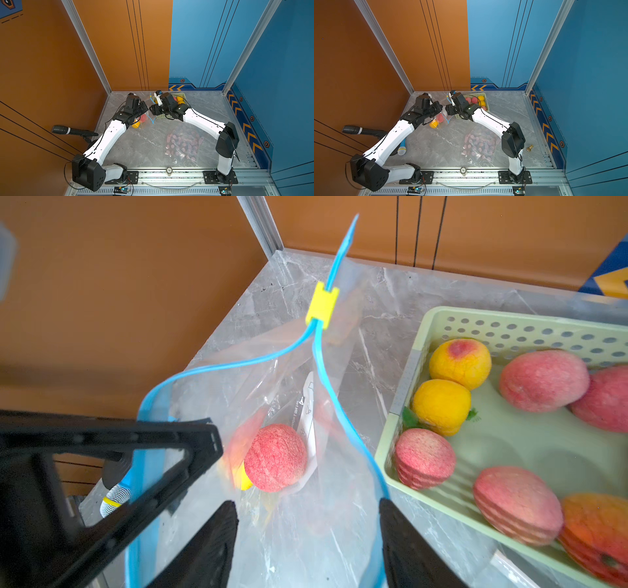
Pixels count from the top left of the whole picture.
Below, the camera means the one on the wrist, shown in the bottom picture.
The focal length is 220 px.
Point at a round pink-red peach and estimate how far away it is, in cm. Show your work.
Pixel: (275, 458)
Edges: (250, 445), (304, 474)
Size in pixels = √((304 − 250)² + (474 − 445)²) = 61 px
Real size ≈ 7.0 cm
Depth = focal length × real size ÷ size in pixels = 220 × 7.0 ÷ 61 = 25.2 cm
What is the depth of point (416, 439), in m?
0.238
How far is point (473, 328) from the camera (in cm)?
27.1
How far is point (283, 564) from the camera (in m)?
0.285
